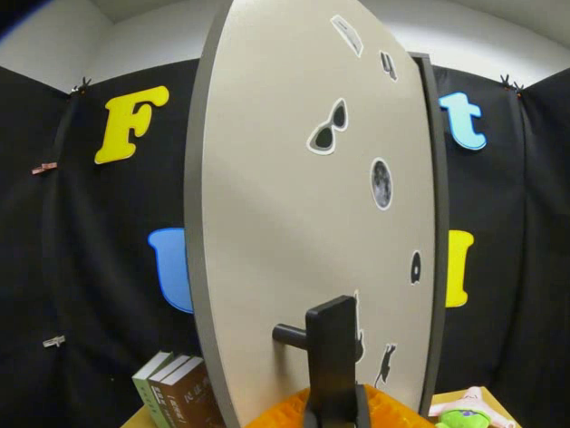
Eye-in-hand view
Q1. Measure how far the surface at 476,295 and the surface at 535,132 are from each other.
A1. About 73.7 cm.

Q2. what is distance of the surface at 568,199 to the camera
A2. About 61.8 cm.

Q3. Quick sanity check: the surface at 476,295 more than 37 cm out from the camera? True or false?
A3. True.

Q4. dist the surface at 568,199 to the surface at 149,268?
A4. About 133.2 cm.

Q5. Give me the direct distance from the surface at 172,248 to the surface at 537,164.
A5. About 125.5 cm.

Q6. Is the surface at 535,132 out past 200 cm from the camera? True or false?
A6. False.

